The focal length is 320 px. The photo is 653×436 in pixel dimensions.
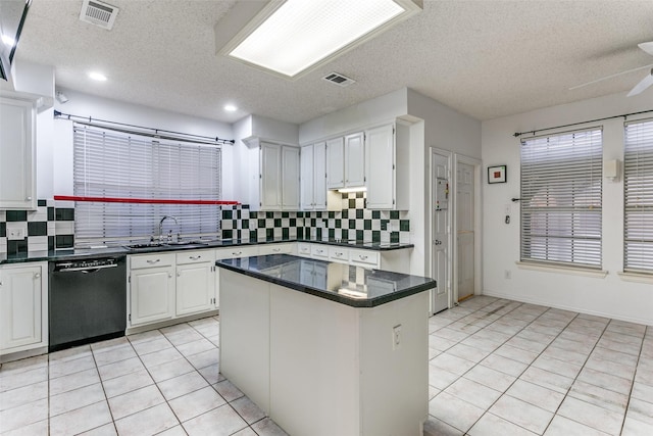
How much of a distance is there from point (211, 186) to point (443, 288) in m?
3.65

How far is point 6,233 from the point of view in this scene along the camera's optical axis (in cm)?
319

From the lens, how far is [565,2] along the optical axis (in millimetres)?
2184

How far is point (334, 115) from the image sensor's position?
4.59 m

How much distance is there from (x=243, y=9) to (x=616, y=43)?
3.06 meters

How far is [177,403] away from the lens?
218 cm

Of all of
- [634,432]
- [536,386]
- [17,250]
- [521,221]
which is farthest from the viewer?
[521,221]

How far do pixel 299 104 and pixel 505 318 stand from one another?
148 inches

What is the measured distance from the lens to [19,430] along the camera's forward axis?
1.90 meters

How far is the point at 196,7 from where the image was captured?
222 centimetres

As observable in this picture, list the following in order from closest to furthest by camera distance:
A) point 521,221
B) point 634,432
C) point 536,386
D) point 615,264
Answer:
point 634,432, point 536,386, point 615,264, point 521,221

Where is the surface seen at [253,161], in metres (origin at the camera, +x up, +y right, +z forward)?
(0.85, -1.11, 4.84)

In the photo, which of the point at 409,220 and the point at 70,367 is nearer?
the point at 70,367

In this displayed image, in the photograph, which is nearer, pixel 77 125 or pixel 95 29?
pixel 95 29

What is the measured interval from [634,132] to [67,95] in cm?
662

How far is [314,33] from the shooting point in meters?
1.85

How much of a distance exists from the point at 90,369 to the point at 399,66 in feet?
12.7

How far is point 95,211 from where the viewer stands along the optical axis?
3.85 metres

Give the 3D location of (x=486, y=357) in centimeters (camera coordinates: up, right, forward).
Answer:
(-125, 143, 286)

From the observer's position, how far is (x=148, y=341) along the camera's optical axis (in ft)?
10.8

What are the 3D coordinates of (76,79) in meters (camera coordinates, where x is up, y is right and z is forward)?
(1.46, -2.64, 3.37)

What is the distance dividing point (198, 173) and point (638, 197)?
223 inches
